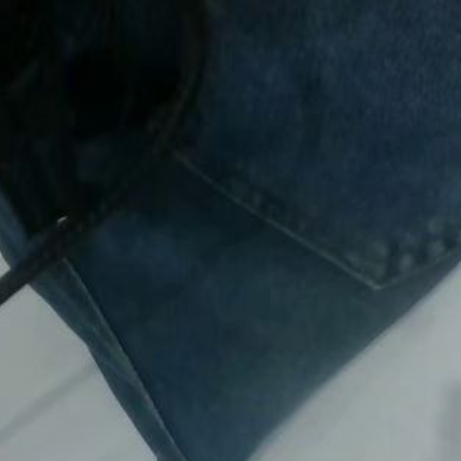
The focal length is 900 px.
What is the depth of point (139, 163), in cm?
32.3
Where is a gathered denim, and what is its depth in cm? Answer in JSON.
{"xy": [378, 113], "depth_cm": 29.7}
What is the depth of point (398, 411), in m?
0.310
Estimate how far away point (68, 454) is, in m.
0.355
